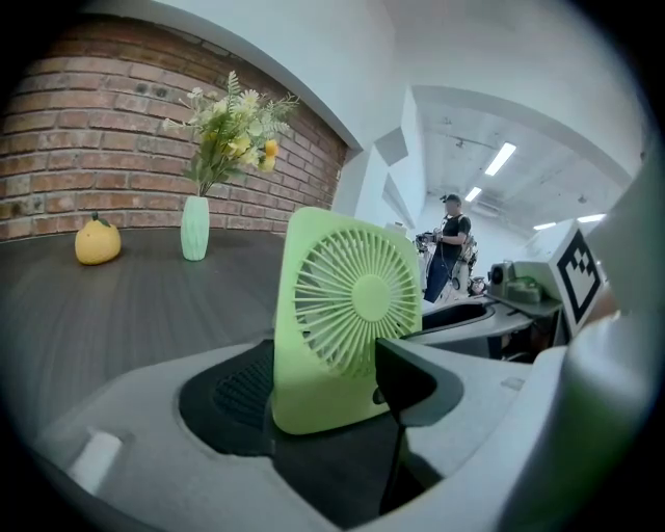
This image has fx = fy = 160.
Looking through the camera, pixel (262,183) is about 63 centimeters away.
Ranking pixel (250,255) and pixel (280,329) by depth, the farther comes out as pixel (250,255).
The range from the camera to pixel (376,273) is 11 centimeters.
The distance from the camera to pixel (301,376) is 8 centimeters.
